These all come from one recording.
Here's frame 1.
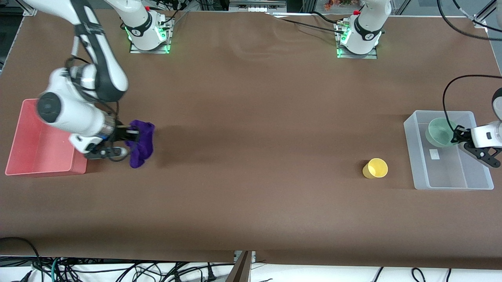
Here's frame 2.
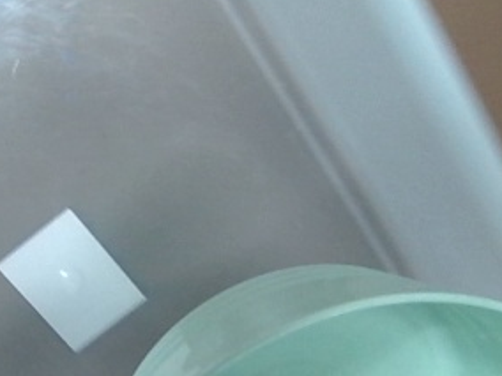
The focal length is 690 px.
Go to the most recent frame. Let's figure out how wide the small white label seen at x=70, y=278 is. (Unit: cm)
4.7 cm.

